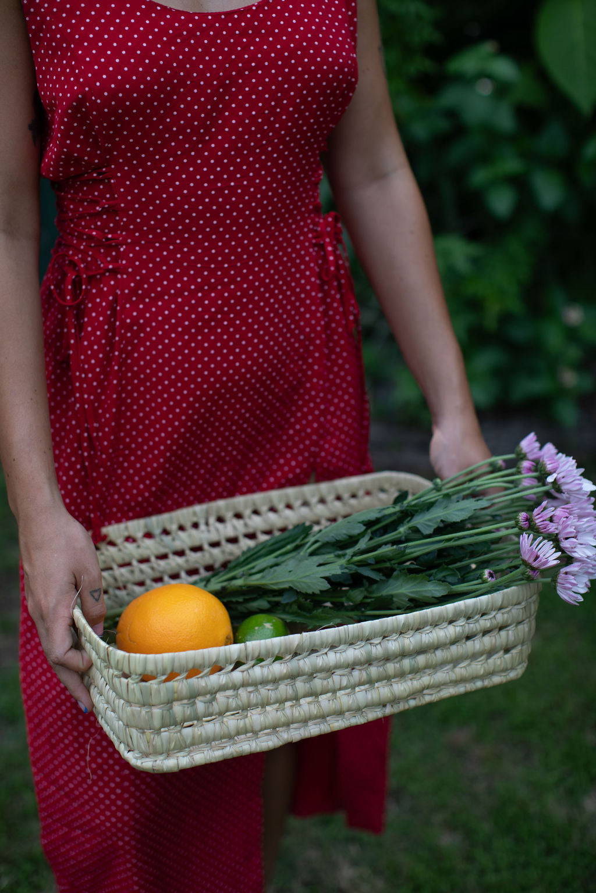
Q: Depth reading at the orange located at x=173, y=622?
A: 91.2 cm
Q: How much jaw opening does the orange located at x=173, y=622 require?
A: 8.8 cm
